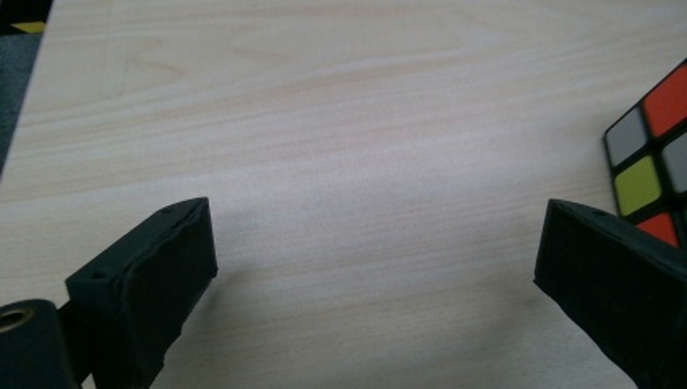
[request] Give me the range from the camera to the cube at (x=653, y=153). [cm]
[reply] 9.0 cm
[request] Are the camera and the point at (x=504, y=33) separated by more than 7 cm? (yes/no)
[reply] yes
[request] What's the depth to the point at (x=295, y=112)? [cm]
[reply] 13.0 cm
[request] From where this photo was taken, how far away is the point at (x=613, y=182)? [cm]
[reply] 11.6 cm
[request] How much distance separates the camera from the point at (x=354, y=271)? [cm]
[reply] 10.9 cm
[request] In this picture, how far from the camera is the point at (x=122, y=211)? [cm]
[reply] 11.7 cm
